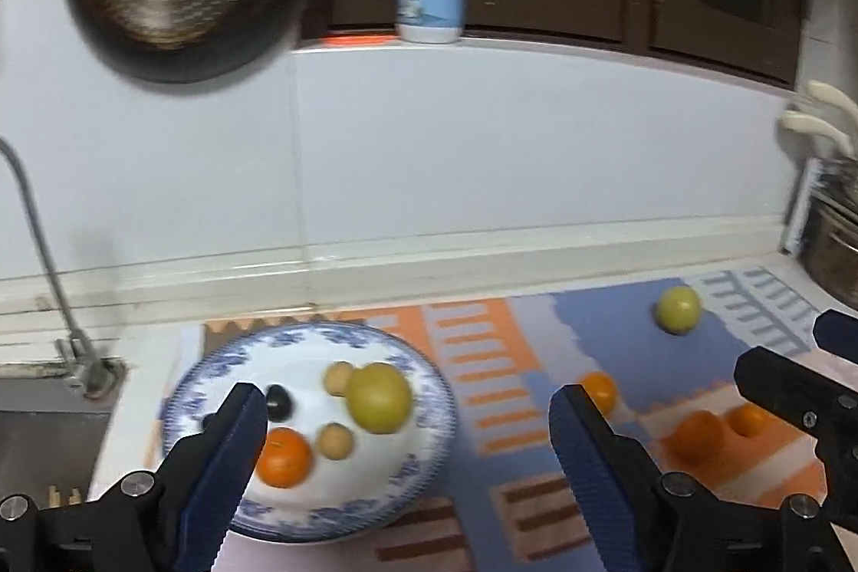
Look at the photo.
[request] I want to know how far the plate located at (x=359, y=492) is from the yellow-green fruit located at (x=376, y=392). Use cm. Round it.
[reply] 7
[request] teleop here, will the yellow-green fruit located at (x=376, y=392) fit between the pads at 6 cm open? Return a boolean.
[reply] true
